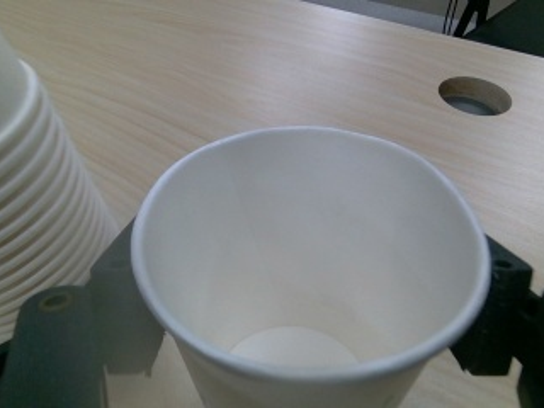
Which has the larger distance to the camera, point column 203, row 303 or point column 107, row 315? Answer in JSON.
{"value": "point column 203, row 303"}
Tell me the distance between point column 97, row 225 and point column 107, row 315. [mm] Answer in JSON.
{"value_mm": 77}
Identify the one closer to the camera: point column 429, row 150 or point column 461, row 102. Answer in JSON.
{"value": "point column 429, row 150"}
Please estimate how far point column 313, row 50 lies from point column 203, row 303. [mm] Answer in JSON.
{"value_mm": 280}
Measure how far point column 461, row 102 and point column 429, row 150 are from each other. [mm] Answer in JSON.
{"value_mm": 83}
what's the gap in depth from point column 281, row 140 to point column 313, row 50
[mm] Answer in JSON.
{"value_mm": 228}
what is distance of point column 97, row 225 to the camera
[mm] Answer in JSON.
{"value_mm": 135}
